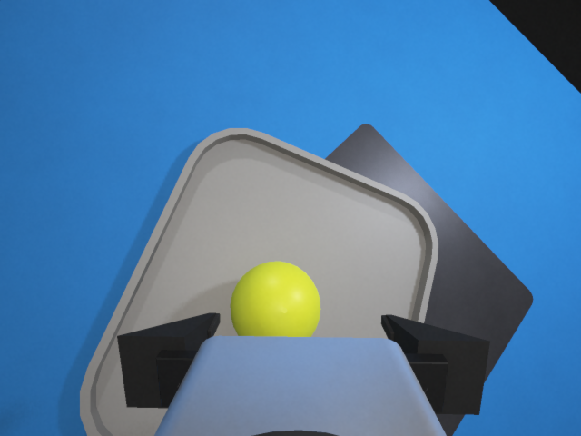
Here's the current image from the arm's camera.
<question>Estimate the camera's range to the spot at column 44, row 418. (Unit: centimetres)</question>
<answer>23 cm.</answer>
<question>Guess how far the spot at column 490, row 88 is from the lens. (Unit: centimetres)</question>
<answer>40 cm.</answer>
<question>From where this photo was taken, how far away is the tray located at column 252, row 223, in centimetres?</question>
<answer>29 cm.</answer>
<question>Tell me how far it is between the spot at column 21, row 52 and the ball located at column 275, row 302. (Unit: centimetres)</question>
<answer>32 cm.</answer>
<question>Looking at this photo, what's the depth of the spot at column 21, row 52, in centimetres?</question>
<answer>28 cm.</answer>
